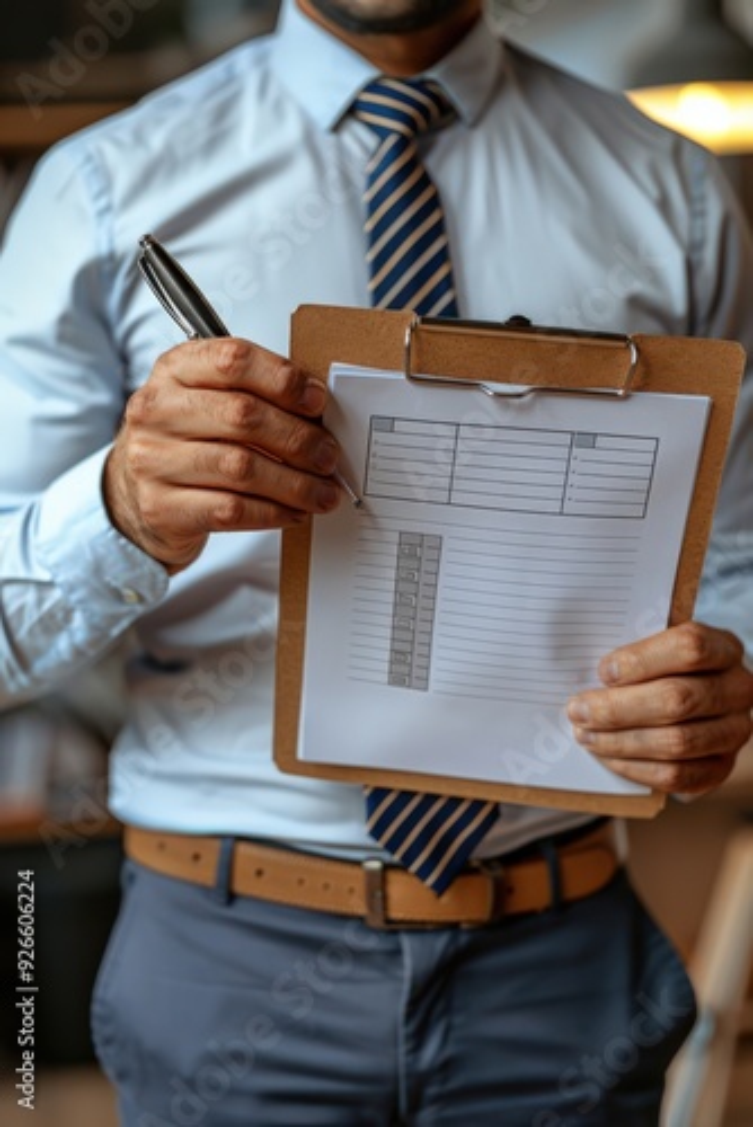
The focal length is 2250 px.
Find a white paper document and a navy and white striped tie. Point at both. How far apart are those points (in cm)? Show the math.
White paper document: pixel (488, 573), depth: about 123.4 cm
Navy and white striped tie: pixel (433, 296), depth: about 134.4 cm
Offset across the image: about 16.7 cm
Depth offset = 134.4 - 123.4 = 11.0 cm
Straight-line distance = sqrt(offset across the image^2 + depth offset^2) = sqrt(16.7^2 + 11.0^2) = 20.0 cm
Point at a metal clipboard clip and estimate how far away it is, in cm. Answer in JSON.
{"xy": [528, 332], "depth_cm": 117.5}
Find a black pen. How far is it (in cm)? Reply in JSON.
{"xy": [192, 309], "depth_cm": 117.9}
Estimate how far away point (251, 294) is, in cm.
136.0
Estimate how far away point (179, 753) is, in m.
1.396
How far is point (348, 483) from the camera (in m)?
1.203
